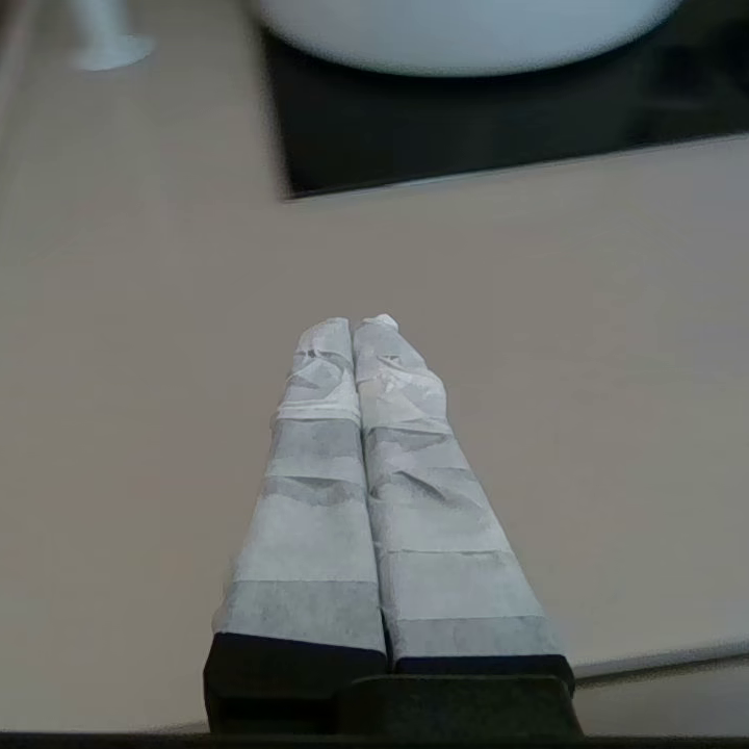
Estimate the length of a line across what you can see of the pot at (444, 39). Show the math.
Actual size ≈ 24.1 cm
Endpoints: (282, 39), (635, 39)
Apparent size = 635 - 282 = 353 px
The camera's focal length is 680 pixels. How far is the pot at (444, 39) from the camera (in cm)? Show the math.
Distance = focal length × actual size / apparent size = 680 × 24.1 / 353 = 46.4 cm
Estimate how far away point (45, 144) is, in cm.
44.3
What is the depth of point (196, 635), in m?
0.249
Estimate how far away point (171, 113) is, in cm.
45.4
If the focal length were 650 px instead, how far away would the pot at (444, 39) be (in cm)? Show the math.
Distance = focal length × actual size / apparent size = 650 × 24.1 / 353 = 44.4 cm
